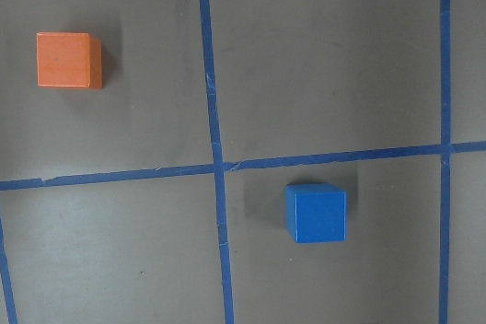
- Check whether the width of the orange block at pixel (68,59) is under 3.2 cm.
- Nope.
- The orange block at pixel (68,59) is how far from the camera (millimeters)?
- About 393 mm.
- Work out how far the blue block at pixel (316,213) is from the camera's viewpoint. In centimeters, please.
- About 40.9 cm.
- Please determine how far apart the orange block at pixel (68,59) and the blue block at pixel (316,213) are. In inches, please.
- About 10.7 in.
